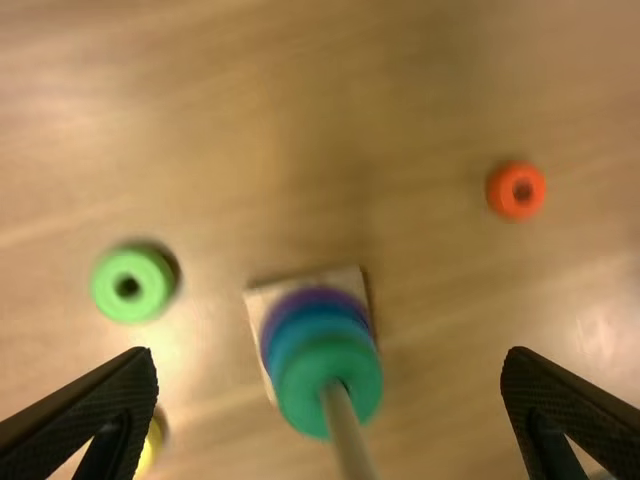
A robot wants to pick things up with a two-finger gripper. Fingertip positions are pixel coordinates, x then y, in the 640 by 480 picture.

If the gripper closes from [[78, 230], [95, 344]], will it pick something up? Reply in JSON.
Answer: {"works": false, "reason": "slips"}

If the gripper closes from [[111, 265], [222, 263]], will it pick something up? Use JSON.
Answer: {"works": false, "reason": "finger_hits_object"}

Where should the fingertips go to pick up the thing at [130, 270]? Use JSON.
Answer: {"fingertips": [[103, 241], [169, 320]]}

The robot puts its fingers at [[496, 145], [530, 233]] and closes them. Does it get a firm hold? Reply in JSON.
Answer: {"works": true}

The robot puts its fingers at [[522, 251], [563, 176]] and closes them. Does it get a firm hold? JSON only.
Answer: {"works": false, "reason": "misses"}

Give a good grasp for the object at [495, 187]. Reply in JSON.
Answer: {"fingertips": [[508, 230], [513, 152]]}

